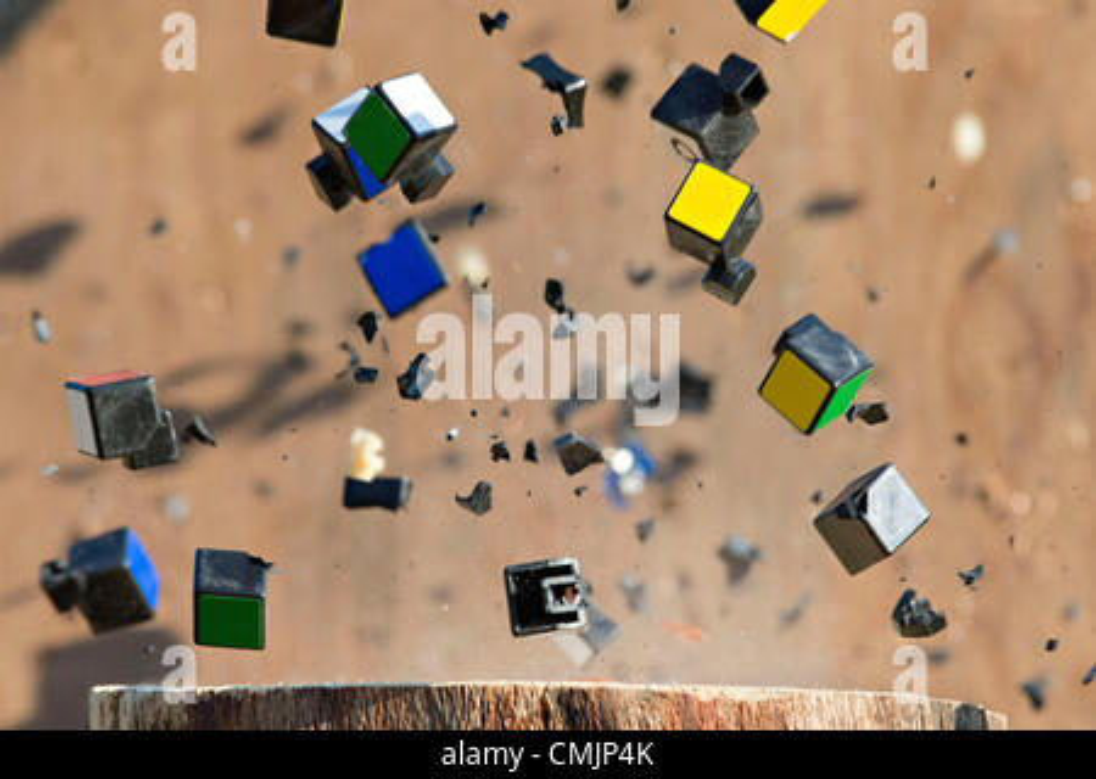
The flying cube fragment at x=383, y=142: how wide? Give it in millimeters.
38 mm

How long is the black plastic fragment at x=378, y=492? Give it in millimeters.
17 mm

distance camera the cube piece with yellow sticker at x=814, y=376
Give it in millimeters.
454 mm

